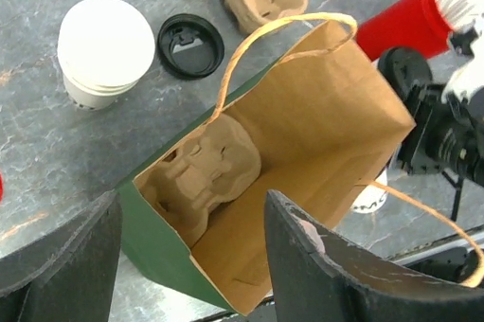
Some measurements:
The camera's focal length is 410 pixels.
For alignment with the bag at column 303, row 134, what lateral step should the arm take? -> 11.9 centimetres to the right
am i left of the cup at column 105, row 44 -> No
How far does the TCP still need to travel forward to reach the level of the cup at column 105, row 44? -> 23.7 centimetres
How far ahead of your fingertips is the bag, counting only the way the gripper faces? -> 21.1 centimetres
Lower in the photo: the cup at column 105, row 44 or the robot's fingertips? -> The robot's fingertips
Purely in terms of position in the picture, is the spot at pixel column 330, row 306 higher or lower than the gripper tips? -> Lower
